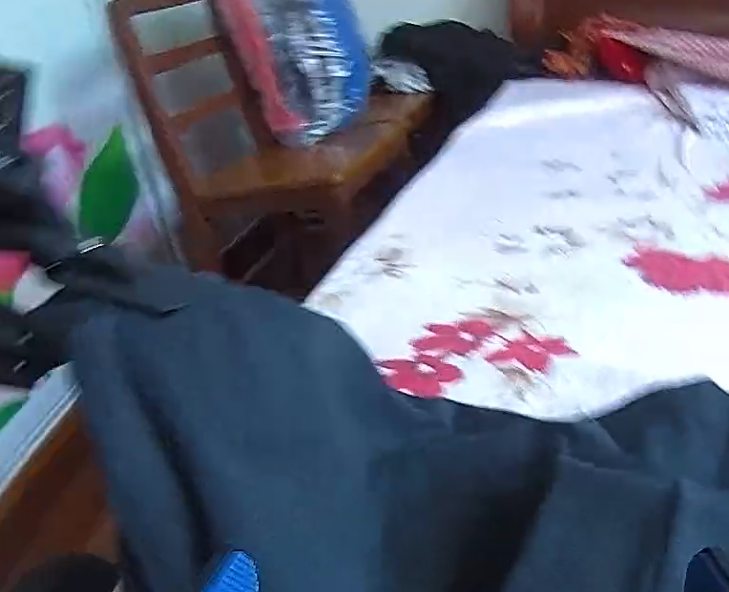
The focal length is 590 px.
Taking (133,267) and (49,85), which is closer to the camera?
(133,267)

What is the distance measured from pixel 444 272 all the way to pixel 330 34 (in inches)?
35.50

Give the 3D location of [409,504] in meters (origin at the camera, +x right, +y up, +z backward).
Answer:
(0.018, -0.088, -0.237)

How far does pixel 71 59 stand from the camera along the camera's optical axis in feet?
3.709

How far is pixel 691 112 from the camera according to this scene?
838 millimetres

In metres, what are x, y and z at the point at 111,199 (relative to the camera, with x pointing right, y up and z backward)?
(-0.598, 0.242, -1.288)

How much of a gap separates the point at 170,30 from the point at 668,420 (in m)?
1.259

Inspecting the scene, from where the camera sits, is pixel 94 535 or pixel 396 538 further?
pixel 94 535

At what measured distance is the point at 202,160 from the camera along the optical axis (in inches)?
47.66

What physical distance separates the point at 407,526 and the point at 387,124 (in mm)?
1063

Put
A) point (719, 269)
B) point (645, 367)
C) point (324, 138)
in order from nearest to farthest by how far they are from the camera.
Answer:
1. point (645, 367)
2. point (719, 269)
3. point (324, 138)

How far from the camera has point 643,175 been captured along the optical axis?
0.613m

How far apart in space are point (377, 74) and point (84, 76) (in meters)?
0.768

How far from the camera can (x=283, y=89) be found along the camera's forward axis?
1.223m

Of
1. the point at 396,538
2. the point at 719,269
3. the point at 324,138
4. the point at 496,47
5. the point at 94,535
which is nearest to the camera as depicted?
the point at 396,538

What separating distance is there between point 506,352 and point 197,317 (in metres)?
0.205

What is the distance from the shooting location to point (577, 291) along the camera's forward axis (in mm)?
411

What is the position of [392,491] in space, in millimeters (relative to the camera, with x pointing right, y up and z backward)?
(11, -84, -243)

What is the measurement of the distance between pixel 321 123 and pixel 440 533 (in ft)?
3.692

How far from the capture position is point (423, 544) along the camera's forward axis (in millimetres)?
220

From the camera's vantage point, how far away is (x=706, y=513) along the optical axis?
189 millimetres

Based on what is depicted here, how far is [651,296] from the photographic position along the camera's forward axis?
15.30 inches
